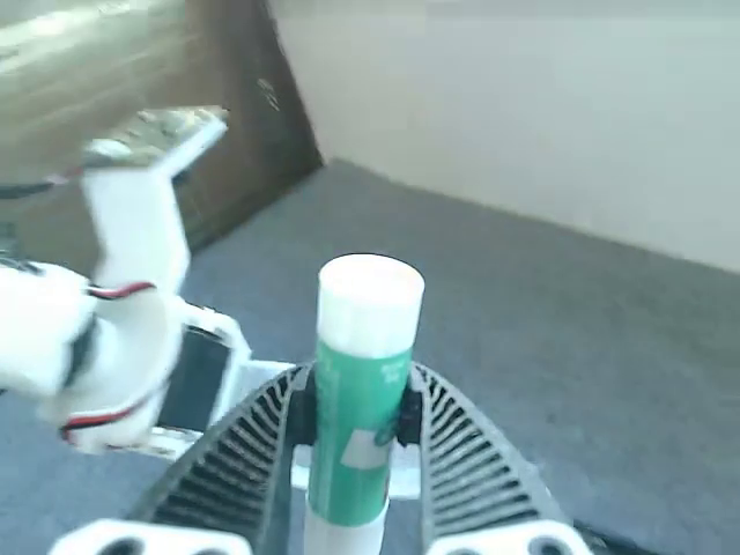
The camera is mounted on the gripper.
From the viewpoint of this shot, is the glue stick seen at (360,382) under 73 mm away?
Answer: No.
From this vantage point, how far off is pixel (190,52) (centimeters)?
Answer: 64.4 cm.
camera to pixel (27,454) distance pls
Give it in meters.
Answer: 0.485 m.
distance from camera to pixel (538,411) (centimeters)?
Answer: 40.1 cm.
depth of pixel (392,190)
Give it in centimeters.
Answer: 70.2 cm.
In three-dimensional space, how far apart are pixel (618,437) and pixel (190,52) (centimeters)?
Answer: 62.5 cm.
